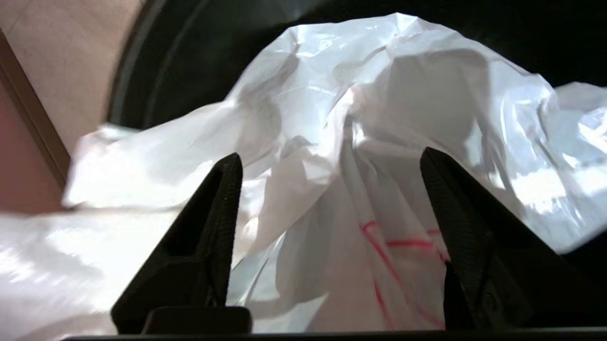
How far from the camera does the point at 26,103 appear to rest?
56.8cm

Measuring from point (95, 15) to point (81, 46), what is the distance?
6.4 cm

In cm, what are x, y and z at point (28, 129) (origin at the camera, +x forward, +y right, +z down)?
(55.1, -48.7, -8.4)

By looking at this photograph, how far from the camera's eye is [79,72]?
56.2 cm

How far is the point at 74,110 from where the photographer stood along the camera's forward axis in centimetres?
58.3

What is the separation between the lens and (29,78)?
61.5 cm

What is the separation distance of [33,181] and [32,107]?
0.154 metres

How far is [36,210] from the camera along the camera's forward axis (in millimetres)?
505

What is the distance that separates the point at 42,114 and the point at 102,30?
208 mm

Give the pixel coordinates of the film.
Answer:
[379, 246]

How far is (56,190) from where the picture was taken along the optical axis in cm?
54.1

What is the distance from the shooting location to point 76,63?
0.561 metres

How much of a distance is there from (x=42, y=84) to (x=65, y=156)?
16.1 cm

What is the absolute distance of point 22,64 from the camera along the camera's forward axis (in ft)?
2.021

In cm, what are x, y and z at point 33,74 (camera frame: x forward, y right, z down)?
(61.2, -53.1, -20.4)
